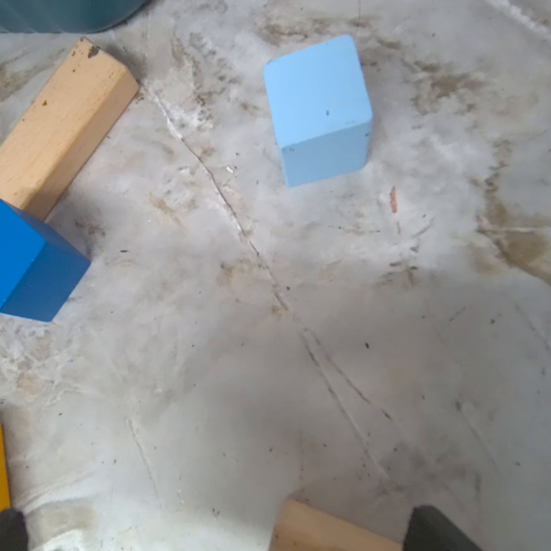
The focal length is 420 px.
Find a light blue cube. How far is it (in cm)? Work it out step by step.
Pixel: (321, 109)
Edge pixels: (273, 122), (368, 98)
Apparent size = sqrt((368 - 273)^2 + (122 - 98)^2) = 98 px
Real size ≈ 2.9 cm
Distance from the camera = focal length * real size / apparent size = 420 * 2.9 / 98 = 12.4 cm
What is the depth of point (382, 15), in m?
0.162
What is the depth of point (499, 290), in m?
0.136
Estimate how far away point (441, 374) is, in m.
0.136
